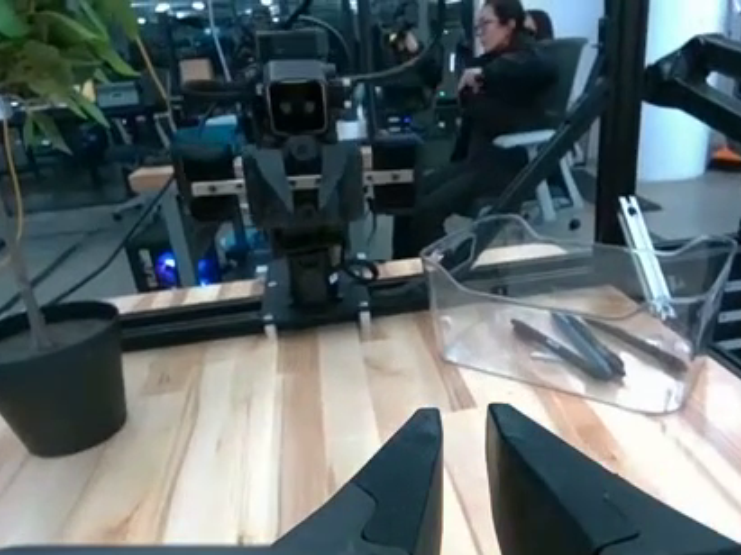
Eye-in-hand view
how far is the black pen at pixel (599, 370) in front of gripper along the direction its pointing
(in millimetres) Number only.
349

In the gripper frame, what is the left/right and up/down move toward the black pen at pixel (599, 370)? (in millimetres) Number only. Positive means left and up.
-149, -142

